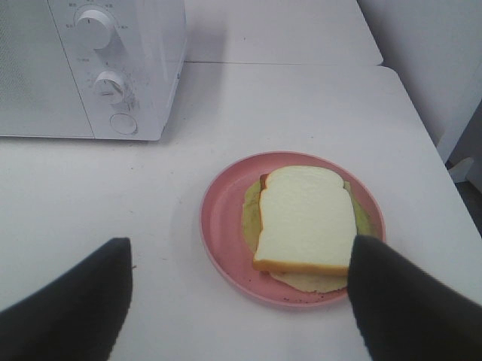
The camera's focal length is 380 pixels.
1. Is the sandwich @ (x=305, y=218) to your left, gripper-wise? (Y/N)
N
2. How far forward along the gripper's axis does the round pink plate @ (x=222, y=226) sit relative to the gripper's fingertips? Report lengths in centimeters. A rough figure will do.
The axial distance from the jaws to the round pink plate @ (x=222, y=226) is 29 cm.
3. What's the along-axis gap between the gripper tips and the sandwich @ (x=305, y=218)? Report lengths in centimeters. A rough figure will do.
Ignoring sideways offset, the sandwich @ (x=305, y=218) is ahead of the fingertips along the tool axis by 25 cm.
